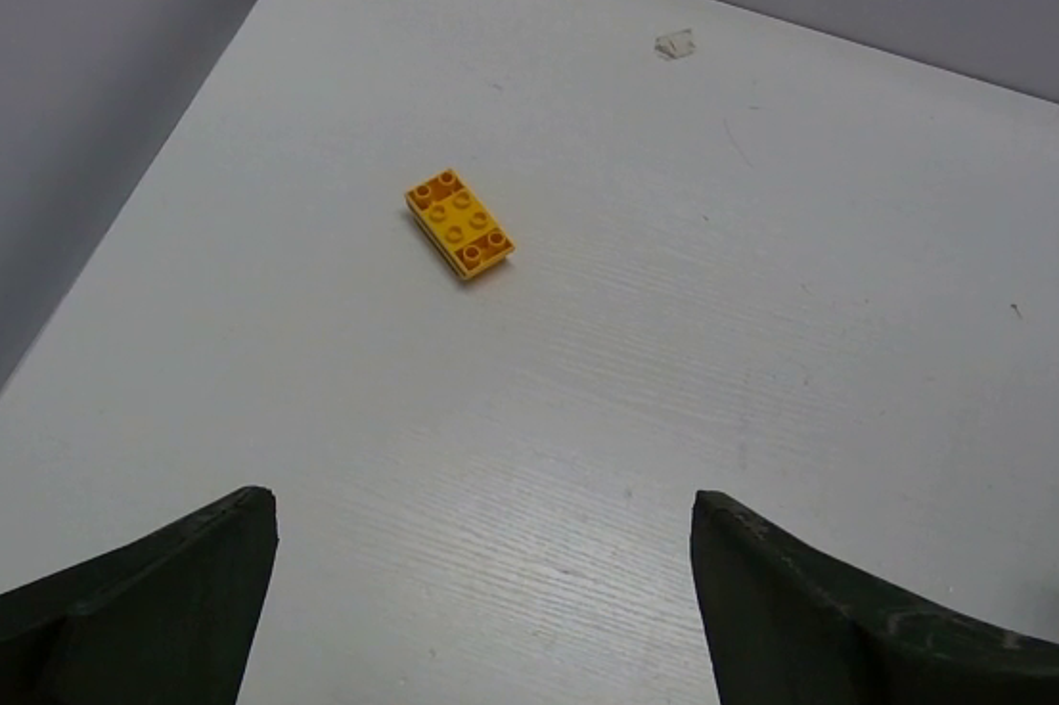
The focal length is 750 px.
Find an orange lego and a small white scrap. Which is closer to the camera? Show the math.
Orange lego: at (460, 223), depth: about 41.4 cm
Small white scrap: at (675, 43), depth: about 49.3 cm
Compare the depths: 41.4 < 49.3
Closer: orange lego
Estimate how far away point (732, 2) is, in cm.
50.5
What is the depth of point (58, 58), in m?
0.410
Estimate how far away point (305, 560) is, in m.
0.365
